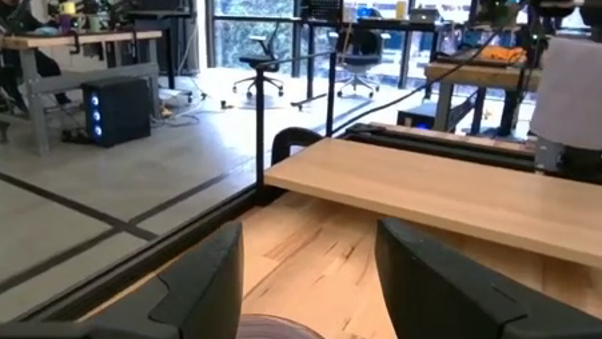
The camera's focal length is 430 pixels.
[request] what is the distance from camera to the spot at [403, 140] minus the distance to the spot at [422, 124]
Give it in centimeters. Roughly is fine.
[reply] -171 cm.
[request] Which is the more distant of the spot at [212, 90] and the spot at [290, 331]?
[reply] The spot at [212, 90].
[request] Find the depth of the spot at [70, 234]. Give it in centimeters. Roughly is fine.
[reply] 199 cm.
